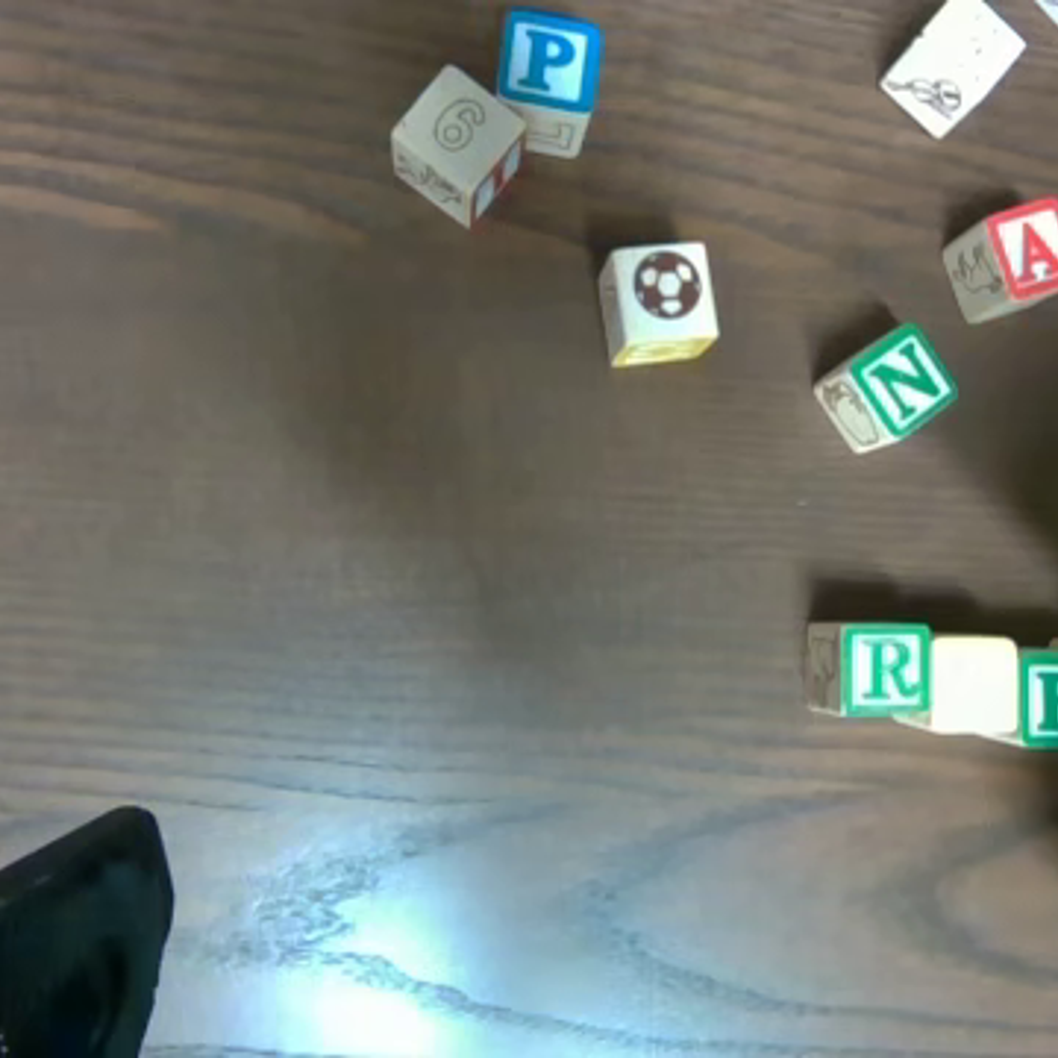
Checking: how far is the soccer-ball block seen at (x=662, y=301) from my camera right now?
About 29.4 centimeters.
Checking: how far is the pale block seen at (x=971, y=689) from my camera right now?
About 30.0 centimeters.
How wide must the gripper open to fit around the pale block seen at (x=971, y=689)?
About 3.0 centimeters.
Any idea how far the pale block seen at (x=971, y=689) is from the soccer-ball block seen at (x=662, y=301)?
About 15.5 centimeters.
